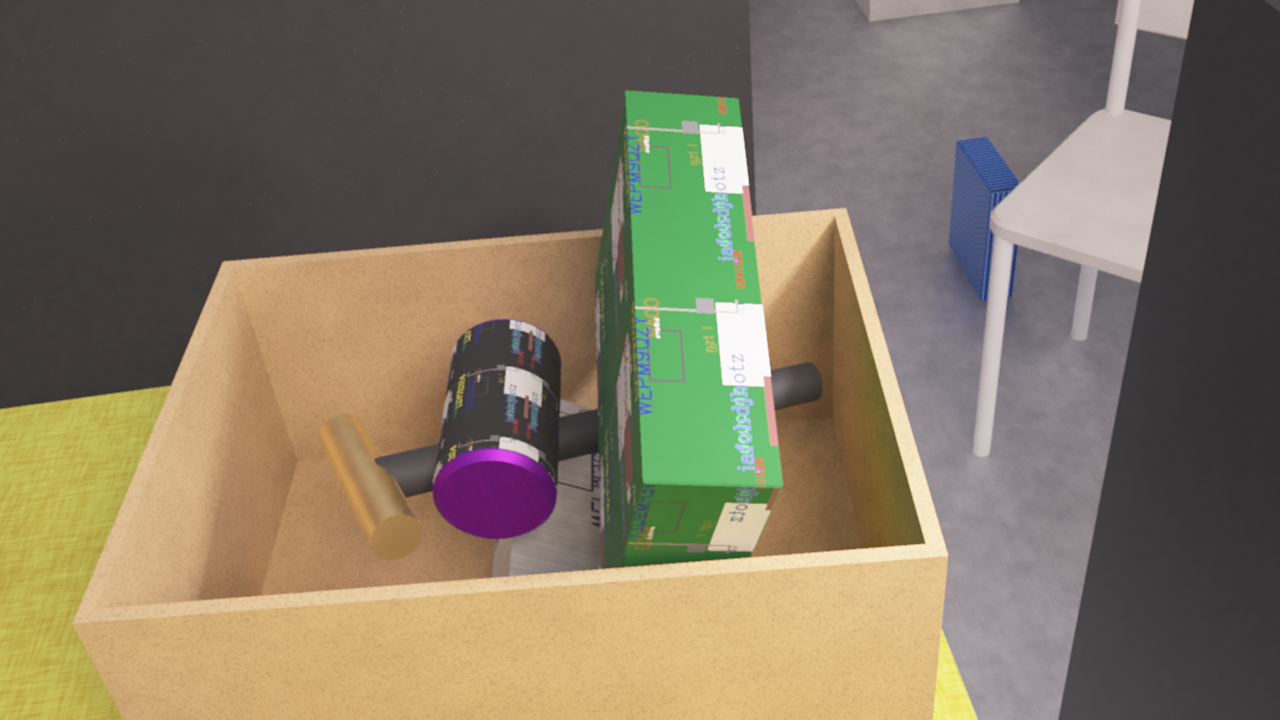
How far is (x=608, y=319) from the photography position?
2.293 ft

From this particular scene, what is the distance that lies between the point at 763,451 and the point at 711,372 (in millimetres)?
44

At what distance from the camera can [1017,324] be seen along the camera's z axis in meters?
2.418

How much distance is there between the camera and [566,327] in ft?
2.803

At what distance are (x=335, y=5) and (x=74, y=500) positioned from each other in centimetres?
49.8

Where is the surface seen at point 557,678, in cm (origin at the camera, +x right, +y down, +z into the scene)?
(-4.0, 15.4, 62.1)

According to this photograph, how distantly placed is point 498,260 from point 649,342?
270 millimetres

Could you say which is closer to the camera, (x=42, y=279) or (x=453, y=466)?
(x=453, y=466)

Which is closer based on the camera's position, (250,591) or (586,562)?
(586,562)

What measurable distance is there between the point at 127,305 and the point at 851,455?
2.726 ft

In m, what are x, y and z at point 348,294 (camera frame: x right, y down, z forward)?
(-0.189, -0.043, 0.833)

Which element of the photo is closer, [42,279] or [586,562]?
[586,562]

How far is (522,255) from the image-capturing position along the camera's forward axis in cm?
81.8

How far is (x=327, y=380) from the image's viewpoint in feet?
2.876

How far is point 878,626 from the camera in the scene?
60.4cm

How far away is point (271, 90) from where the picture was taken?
1192mm

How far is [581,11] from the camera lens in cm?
118.1

